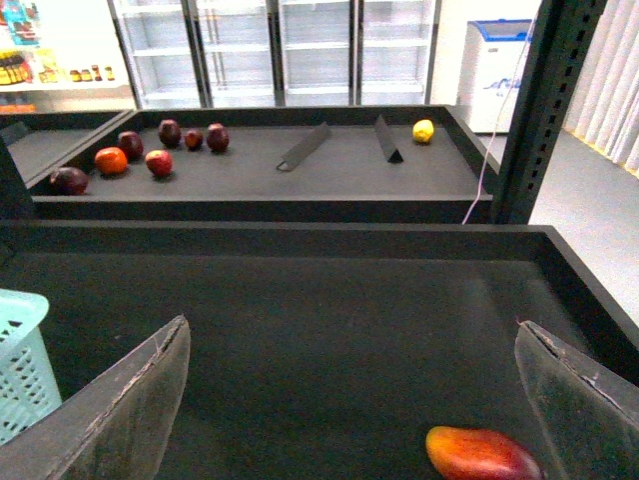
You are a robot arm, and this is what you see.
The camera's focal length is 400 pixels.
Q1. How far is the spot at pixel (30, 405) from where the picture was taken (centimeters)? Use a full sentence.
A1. The estimated depth of the spot at pixel (30, 405) from the camera is 44.2 cm.

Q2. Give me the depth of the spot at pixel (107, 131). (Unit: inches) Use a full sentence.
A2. The camera is separated from the spot at pixel (107, 131) by 53.1 in.

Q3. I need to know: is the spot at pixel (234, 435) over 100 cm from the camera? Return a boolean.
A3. false

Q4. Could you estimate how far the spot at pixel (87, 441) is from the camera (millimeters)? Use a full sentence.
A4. The spot at pixel (87, 441) has a depth from the camera of 62 mm.

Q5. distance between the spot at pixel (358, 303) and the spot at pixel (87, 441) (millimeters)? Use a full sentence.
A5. In the real scene, the spot at pixel (358, 303) and the spot at pixel (87, 441) are separated by 651 mm, point to point.

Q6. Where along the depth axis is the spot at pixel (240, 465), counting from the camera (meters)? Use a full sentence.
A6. The z-distance from the camera to the spot at pixel (240, 465) is 0.464 m.

